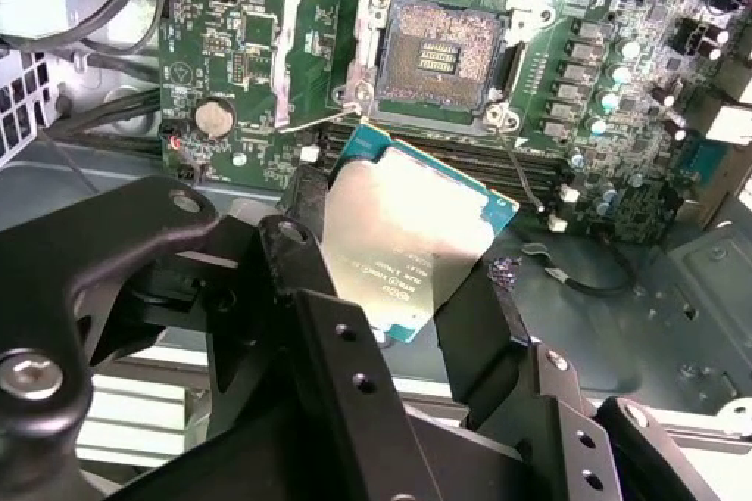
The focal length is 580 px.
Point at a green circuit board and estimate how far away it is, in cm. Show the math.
Location: (577, 81)
Edges: (162, 83), (711, 83)
Apparent size = 711 − 162 = 549 px
Actual size ≈ 28.8 cm
Depth = focal length × actual size / apparent size = 580 × 28.8 / 549 = 30.4 cm
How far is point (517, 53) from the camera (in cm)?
29.4
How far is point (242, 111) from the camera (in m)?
0.318
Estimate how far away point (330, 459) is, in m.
0.069
